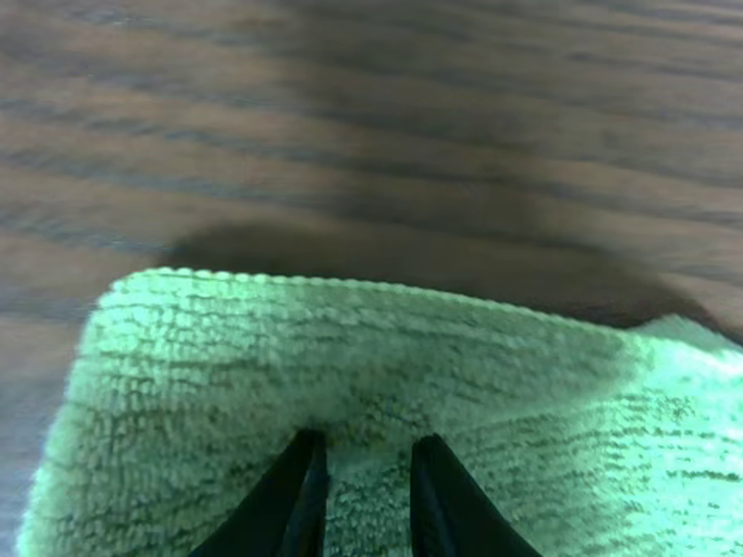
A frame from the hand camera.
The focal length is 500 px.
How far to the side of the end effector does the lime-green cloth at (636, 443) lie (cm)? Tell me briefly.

About 5.8 cm to the right, I think.

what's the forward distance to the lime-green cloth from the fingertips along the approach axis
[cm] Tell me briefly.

0.8 cm along the approach axis.

